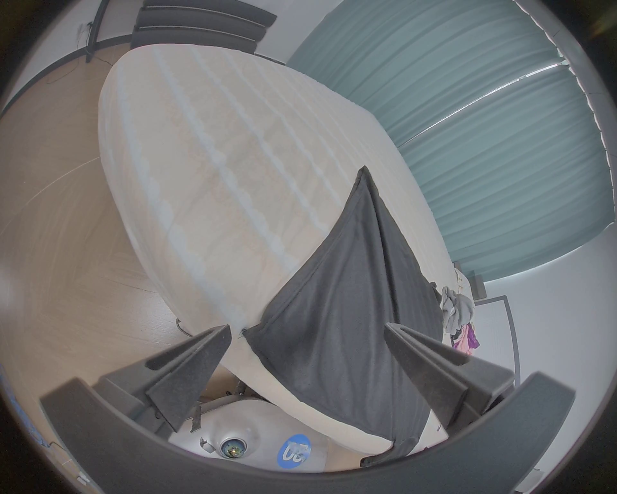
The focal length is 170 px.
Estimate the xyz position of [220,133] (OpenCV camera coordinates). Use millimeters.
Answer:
(-107, -139, 166)

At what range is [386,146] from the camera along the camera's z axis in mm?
753

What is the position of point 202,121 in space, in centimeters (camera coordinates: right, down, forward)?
(-12.9, -15.4, 15.3)

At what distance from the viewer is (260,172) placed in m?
0.189

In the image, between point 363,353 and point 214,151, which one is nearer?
point 214,151

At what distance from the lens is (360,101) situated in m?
1.287

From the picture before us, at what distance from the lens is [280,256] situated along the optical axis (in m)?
0.174

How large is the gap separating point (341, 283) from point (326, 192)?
14.3 cm

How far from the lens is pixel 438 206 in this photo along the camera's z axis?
136.7cm

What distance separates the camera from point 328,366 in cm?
16.0

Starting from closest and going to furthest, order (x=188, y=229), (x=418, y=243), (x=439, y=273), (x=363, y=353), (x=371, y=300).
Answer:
(x=188, y=229), (x=363, y=353), (x=371, y=300), (x=418, y=243), (x=439, y=273)

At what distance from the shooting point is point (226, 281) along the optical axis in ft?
0.446

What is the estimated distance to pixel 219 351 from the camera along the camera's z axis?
79 mm

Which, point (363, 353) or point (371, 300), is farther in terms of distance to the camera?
point (371, 300)

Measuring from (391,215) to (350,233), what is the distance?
0.769 feet

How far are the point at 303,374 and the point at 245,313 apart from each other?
89 millimetres

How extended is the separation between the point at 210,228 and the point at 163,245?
0.156 feet

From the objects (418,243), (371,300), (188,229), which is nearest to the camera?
(188,229)

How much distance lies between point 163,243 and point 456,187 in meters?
1.908

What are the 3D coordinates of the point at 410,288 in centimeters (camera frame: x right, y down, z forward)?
(24.0, 9.7, 35.0)

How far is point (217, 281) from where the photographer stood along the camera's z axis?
132mm

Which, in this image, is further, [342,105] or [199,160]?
[342,105]

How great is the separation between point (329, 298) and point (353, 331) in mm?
60
